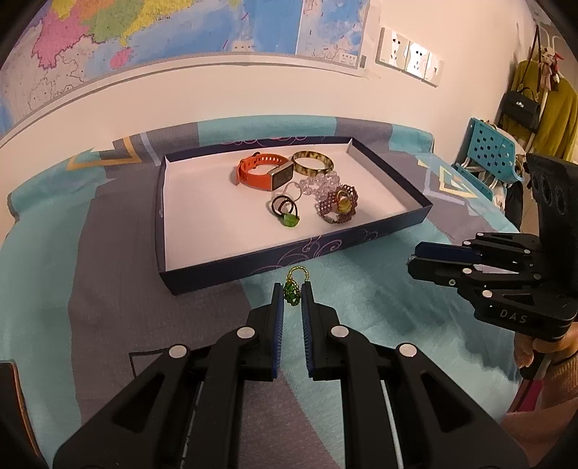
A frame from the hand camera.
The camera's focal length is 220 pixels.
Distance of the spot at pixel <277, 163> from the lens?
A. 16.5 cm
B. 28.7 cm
B.

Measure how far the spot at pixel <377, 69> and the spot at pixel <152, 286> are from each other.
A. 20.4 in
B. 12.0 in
A.

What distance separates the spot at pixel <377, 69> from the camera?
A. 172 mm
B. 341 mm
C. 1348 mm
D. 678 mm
B.

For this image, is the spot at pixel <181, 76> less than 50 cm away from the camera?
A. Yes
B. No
A.

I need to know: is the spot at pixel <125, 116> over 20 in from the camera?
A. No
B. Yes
A.

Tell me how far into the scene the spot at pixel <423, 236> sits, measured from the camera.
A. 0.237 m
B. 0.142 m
A.

